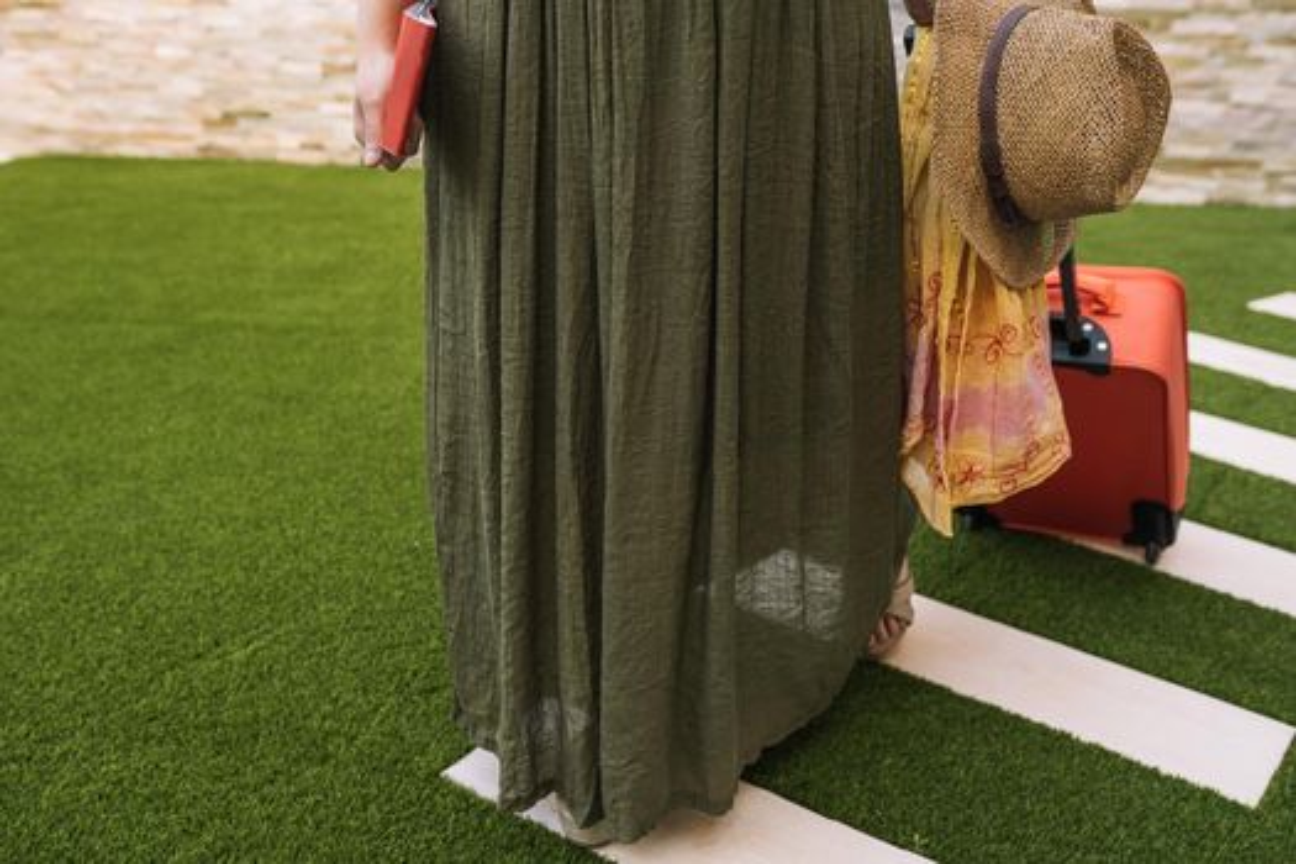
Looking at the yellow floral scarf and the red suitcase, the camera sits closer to the yellow floral scarf.
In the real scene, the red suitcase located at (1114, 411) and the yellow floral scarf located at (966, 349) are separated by fifty centimetres, point to point.
